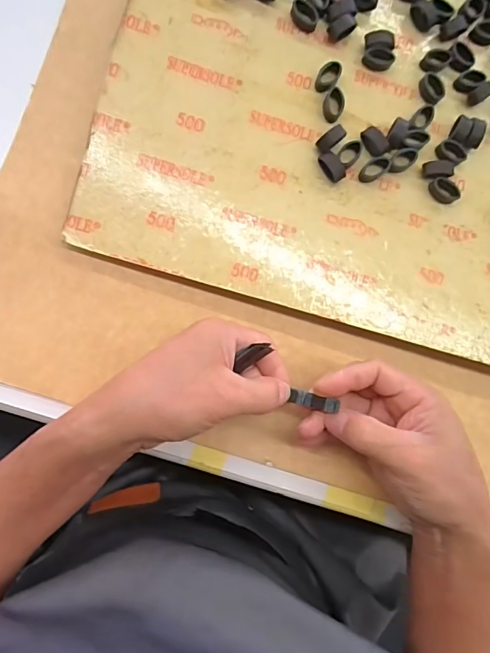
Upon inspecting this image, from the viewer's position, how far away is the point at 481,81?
334mm

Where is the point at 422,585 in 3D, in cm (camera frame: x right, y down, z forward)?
(11.9, 17.4, 30.2)

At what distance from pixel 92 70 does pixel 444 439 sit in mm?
343

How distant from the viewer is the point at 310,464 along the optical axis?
32.5 centimetres

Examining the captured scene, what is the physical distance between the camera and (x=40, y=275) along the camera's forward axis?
31.7 cm

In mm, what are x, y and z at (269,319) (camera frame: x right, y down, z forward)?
(18, -5, 329)

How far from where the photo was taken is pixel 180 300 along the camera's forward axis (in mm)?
326

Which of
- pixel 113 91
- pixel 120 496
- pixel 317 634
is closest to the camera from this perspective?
pixel 317 634

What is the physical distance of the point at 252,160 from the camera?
0.319 m

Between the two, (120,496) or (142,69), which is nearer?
(142,69)

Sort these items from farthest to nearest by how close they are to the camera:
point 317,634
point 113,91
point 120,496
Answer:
1. point 120,496
2. point 113,91
3. point 317,634

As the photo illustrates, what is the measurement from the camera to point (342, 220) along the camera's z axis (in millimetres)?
323

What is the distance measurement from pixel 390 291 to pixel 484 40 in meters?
0.207

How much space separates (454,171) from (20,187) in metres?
0.312

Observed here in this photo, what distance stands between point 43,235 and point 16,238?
0.71 inches

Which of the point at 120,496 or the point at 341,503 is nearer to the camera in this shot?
the point at 341,503

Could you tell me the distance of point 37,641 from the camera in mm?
217

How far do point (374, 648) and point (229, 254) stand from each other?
0.265 m

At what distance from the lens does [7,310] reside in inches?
12.29

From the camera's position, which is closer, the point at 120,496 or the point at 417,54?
the point at 417,54

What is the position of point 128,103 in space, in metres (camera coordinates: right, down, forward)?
(-0.080, -0.154, 0.310)

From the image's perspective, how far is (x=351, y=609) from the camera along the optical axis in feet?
1.395

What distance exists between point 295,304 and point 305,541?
10.59 inches
